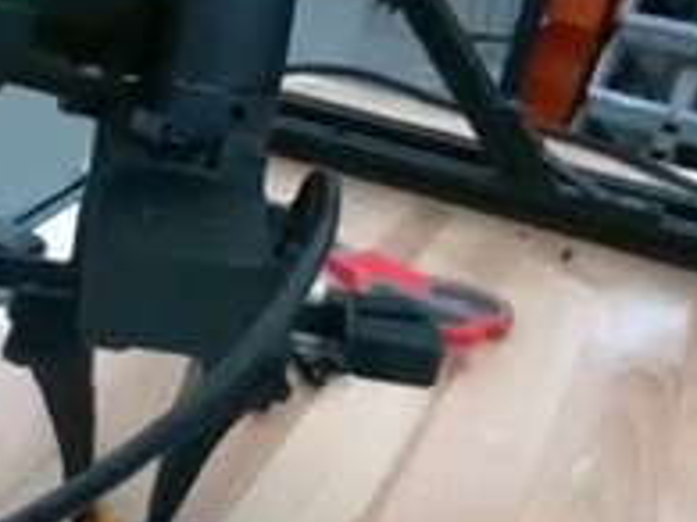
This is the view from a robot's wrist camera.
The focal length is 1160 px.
The real-world distance between the surface at 634,398 and the surface at 134,1 is approximately 33.7 centimetres.
The z-distance from the camera to the surface at 634,398 is 56.7 centimetres.
For the surface at 552,23 versus the surface at 445,219, closer to the camera is the surface at 445,219.
Measured point to point, the surface at 366,223 and the surface at 552,23 are 208.4 centimetres apart.
For the surface at 366,223 versus the surface at 487,470, the deeper object is the surface at 366,223.
The distance between the lens and the surface at 134,1 is 31.8 centimetres.
The surface at 566,169 has a depth from the camera of 74.7 centimetres.
